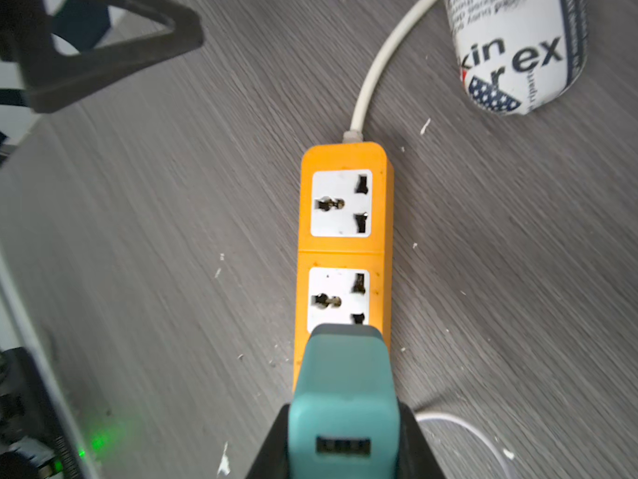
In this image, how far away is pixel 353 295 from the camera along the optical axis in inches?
6.44

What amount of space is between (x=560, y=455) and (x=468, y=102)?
18.5 cm

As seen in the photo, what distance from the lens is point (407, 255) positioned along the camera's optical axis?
0.609 feet

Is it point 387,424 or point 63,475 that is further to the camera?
point 63,475

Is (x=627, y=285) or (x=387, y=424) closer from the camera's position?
(x=387, y=424)

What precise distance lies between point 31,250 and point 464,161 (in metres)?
0.370

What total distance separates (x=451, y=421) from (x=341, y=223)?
0.121 metres

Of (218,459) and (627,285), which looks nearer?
(627,285)

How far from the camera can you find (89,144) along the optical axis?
0.289 metres

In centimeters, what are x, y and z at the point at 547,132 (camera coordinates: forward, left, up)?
(16.1, -12.6, 5.5)

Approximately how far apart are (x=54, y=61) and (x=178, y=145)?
0.381 ft

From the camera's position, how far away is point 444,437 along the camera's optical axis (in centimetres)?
17.1

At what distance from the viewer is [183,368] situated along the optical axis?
9.47 inches

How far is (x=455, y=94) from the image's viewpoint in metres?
0.181

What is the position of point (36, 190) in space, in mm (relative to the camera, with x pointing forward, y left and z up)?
(311, 254, 42)

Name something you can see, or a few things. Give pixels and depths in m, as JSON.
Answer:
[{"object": "teal plug adapter", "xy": [339, 385], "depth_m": 0.078}]

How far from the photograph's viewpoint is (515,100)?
147mm

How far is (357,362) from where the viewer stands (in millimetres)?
87
